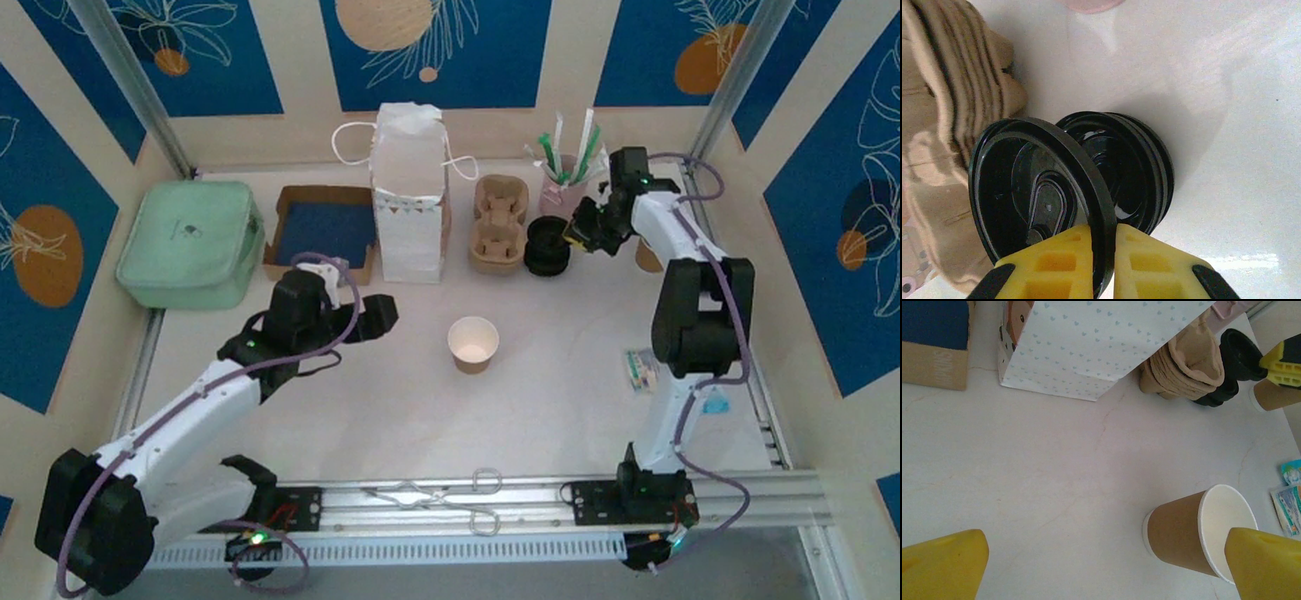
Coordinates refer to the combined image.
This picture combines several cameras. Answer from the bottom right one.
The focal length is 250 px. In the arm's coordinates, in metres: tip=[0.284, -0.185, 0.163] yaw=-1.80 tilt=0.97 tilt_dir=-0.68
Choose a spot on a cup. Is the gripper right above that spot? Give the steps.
Cup: at (1183, 535)
Going straight down, the gripper lands at: (1014, 546)
Gap right in the picture ≈ 0.132 m
Gap up in the picture ≈ 0.009 m
Picture right, in the arm's axes = (cos(yaw), sin(yaw)) = (cos(-1.80), sin(-1.80)) = (-0.227, -0.974)
Picture up, in the arm's axes = (-sin(yaw), cos(yaw)) = (0.974, -0.227)
Move = gap right · picture right + gap up · picture up = 0.132 · (-0.227, -0.974) + 0.009 · (0.974, -0.227) = (-0.021, -0.131) m
Target = tip + move = (0.284, -0.185) + (-0.021, -0.131) = (0.263, -0.316) m
Distance to move = √((-0.021)² + (-0.131)²) = 0.133 m
Lined up (within 0.02 m)? 0.133 ≥ 0.02, so no
